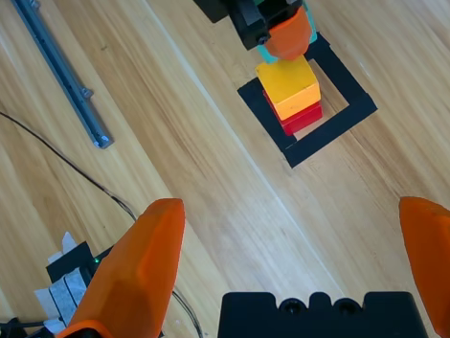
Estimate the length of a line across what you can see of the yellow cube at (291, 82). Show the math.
Physical size ≈ 4.0 cm
Opposite edges: (267, 94), (312, 72)
Apparent size = √((312 - 267)² + (94 - 72)²) = 50 px
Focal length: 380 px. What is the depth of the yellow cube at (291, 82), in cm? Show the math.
Depth = focal length · physical size / apparent size = 380 · 4.0 / 50 = 30.4 cm
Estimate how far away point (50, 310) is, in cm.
40.0
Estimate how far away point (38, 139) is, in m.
0.423
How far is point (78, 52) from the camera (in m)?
0.426
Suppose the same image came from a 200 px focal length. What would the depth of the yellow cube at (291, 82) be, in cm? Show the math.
Depth = focal length · physical size / apparent size = 200 · 4.0 / 50 = 16.0 cm
